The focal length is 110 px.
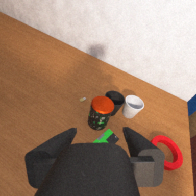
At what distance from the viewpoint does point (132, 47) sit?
0.66 metres

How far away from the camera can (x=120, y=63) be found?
75.1 cm

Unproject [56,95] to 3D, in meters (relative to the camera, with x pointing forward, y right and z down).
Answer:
(0.494, -0.174, -0.011)

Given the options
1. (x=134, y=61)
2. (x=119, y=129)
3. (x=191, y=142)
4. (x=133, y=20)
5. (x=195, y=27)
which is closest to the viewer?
(x=119, y=129)

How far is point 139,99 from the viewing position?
0.46 metres

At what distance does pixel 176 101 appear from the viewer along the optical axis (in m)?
0.62

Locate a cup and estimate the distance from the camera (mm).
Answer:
[116,100], 474 mm

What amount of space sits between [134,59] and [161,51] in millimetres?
152

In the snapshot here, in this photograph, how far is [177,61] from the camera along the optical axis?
0.57 metres

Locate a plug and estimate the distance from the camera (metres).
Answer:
(82, 99), 0.492 metres

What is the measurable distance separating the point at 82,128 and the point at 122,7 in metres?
0.62

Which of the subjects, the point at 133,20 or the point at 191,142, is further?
the point at 191,142

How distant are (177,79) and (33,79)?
0.75 m

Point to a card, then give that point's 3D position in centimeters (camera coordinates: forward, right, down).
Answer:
[107, 137], at (39.8, 3.4, 13.9)

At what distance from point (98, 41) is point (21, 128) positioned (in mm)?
641

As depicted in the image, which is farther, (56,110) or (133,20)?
(133,20)

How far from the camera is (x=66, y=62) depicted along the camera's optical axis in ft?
2.23

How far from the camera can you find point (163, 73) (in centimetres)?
64.4

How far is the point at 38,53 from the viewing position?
69.4 centimetres

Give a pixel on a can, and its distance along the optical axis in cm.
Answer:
(100,112), 33.5 cm

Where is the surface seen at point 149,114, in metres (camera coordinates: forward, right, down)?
(0.510, 0.238, 0.077)
